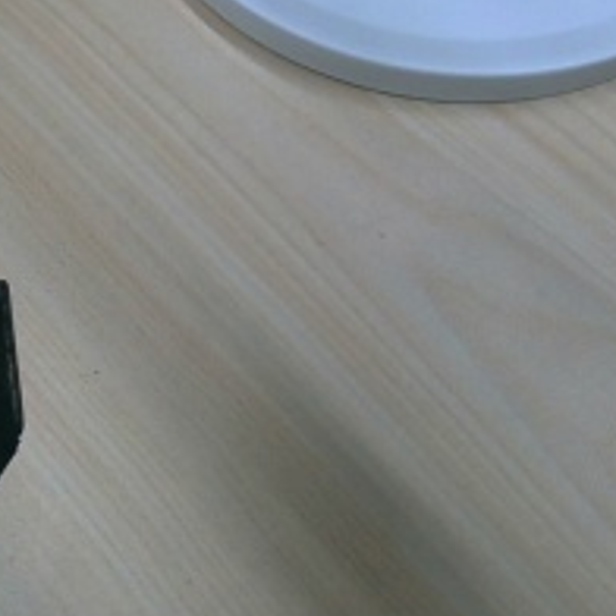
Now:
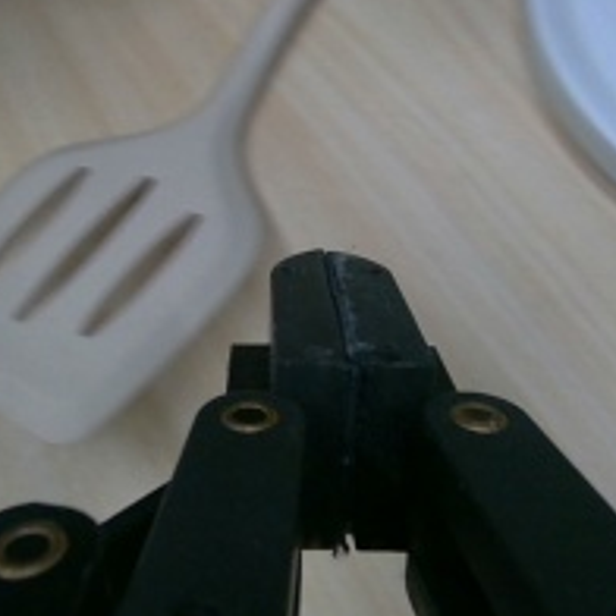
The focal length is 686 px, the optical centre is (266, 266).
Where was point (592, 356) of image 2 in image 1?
[211, 194]
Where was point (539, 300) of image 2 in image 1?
[158, 149]
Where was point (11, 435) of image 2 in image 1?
out of view
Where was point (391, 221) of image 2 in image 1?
[8, 97]
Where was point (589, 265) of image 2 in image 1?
[206, 107]
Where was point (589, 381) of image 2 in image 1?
[209, 219]
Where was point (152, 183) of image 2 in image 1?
out of view
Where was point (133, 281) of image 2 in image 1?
out of view
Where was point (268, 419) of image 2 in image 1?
on the gripper
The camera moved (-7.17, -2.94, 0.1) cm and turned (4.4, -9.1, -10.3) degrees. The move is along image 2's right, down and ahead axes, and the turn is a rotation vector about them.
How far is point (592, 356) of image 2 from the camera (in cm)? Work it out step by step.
In image 1: (211, 194)
Lens distortion: small
Corrected for the turn = (211, 194) rotated by (-4.4, 9.1, 10.3) degrees = (329, 248)
Disparity in x = 329 − 592 = -263 px
Pixels from centre = 329 − 266 = 63 px
Depth = (focal length × move right − pixels from centre × move ahead) / disparity = (686 × (-7.17) − 63 × 0.1) / (-263) = (-4918.62 − 6.3) / (-263) = -4924.92 / (-263) = 18.7 cm
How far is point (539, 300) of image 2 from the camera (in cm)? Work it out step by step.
In image 1: (158, 149)
Lens distortion: small
Corrected for the turn = (158, 149) rotated by (-4.4, 9.1, 10.3) degrees = (285, 196)
Disparity in x = 285 − 539 = -254 px
Pixels from centre = 285 − 266 = 19 px
Depth = (focal length × move right − pixels from centre × move ahead) / disparity = (686 × (-7.17) − 19 × 0.1) / (-254) = (-4918.62 − 1.9) / (-254) = -4920.52 / (-254) = 19.4 cm
